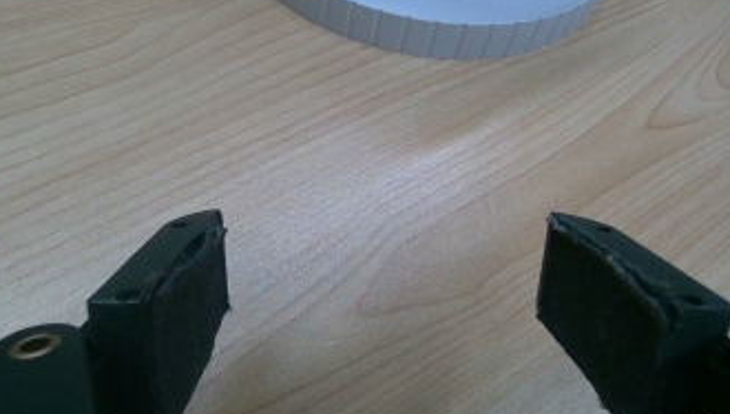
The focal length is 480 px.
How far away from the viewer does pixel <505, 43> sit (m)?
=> Close to 0.181 m.
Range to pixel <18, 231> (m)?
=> 0.122 m from the camera.
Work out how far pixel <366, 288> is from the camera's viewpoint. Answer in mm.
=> Somewhere near 128 mm.
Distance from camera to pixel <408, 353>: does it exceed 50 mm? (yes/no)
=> Yes
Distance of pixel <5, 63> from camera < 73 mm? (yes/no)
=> No
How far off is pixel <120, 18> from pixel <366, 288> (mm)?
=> Close to 132 mm.
